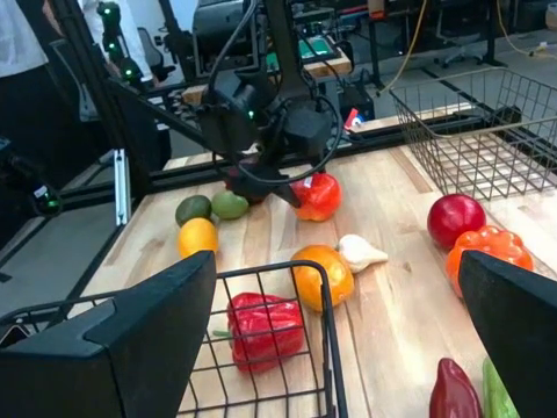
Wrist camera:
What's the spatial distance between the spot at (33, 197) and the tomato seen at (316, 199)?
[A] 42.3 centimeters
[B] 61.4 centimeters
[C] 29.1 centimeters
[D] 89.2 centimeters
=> [B]
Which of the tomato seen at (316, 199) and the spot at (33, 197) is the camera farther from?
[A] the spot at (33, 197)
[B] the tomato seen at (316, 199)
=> [A]
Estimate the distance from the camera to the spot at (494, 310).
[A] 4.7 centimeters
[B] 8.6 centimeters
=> [B]
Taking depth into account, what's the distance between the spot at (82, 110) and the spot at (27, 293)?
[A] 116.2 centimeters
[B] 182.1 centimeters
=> [B]
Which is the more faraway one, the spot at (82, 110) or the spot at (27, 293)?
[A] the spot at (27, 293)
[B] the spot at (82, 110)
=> [B]
